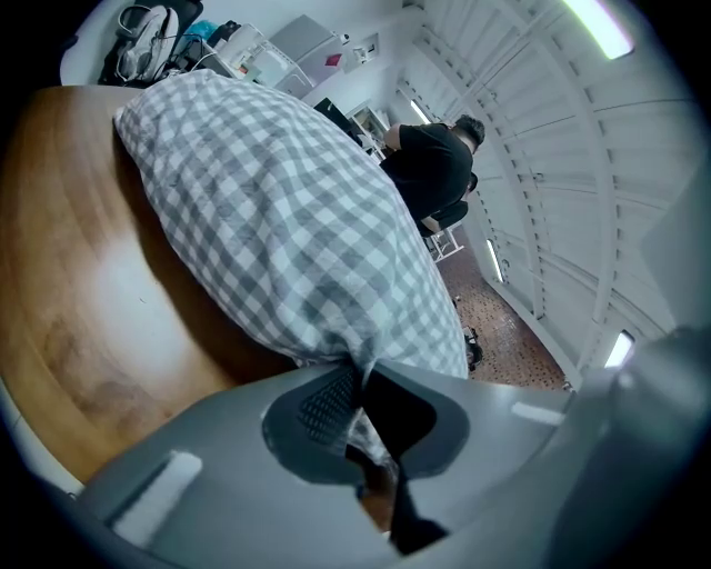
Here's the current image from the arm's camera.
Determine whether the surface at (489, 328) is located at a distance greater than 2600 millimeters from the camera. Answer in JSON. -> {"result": true}
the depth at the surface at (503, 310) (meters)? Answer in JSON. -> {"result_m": 3.691}
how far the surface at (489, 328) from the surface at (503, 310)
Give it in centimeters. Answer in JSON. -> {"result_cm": 74.2}
